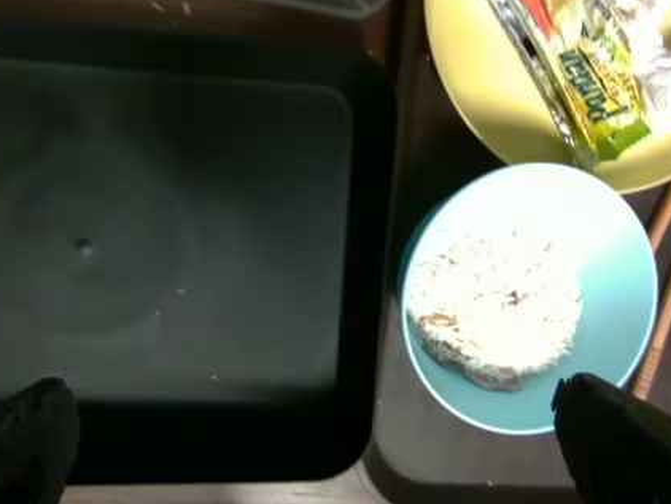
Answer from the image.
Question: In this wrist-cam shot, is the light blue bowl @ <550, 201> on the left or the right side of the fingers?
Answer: right

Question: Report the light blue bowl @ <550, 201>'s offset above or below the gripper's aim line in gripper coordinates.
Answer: down: 1.2 inches

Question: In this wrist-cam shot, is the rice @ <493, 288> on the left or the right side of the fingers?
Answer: right

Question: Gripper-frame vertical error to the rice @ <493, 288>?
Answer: down: 3.1 inches

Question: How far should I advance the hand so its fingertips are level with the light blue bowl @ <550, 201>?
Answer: ~6.3 inches

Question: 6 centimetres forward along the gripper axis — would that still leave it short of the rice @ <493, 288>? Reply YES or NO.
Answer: YES

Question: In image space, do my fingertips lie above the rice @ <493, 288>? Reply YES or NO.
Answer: NO

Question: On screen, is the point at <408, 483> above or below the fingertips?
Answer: below

